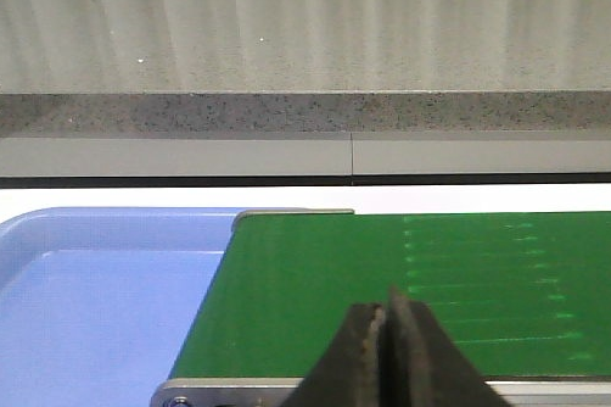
[request] Quick one: fingertip distance to the blue tray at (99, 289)? I need it in m.
[reply] 0.371 m, roughly.
[request] Should the jaws be shifted right to match up with the green conveyor belt? (Y/N)
[reply] Y
[request] Estimate how much forward motion is left before the fingertips draw level with the green conveyor belt. I need it in m.
[reply] 0.176 m along the approach axis.
